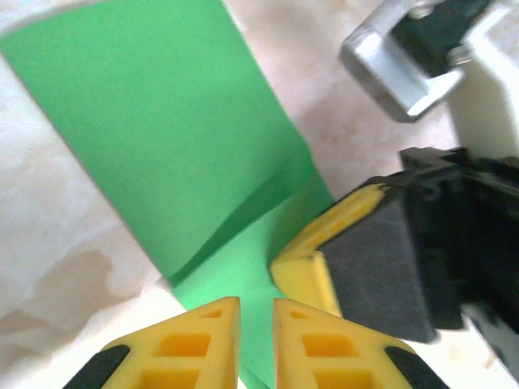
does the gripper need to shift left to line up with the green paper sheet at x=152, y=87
Yes.
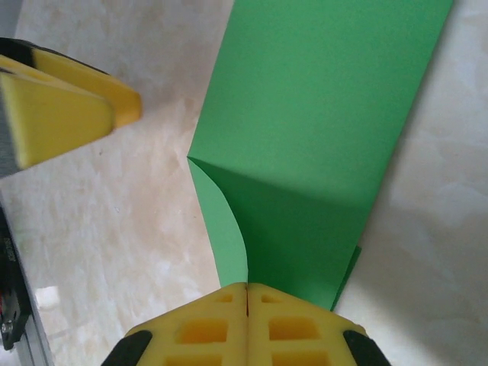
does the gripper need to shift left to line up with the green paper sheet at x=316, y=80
No.
